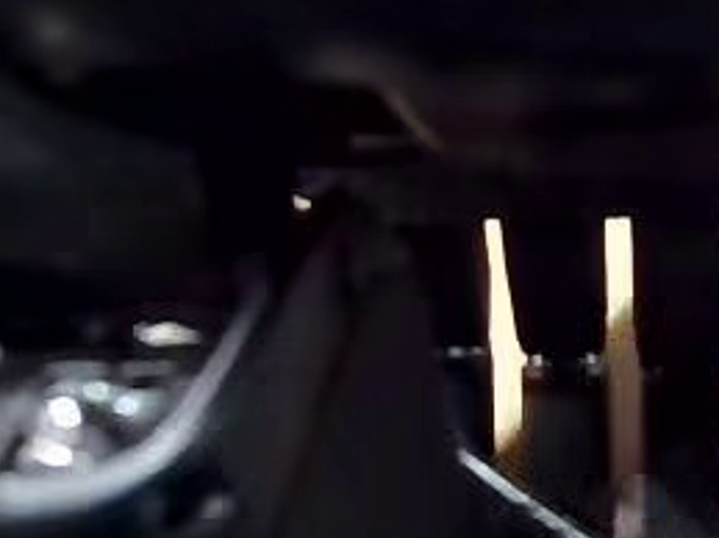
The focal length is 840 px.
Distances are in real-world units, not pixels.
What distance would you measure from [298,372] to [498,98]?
2.3cm

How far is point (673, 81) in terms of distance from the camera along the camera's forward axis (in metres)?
0.054

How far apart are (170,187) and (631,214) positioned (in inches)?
1.44

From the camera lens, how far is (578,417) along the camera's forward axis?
126mm

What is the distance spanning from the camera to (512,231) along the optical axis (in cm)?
12.3

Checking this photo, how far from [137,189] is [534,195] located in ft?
0.097

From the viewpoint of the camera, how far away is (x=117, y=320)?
0.060 m

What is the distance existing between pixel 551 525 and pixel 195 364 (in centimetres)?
4.9

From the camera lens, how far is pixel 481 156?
64mm

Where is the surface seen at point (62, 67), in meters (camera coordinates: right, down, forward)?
(-0.018, -0.012, 0.060)

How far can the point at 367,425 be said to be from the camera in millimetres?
62

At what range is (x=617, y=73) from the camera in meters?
0.054

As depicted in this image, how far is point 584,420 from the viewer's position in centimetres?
12.6

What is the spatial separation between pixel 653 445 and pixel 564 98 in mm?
81

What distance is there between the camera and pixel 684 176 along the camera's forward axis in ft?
0.206

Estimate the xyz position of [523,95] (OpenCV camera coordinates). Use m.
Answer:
(0.011, -0.012, 0.057)

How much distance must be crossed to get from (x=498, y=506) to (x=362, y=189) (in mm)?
44

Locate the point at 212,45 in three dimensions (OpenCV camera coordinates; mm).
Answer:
(-9, -14, 57)
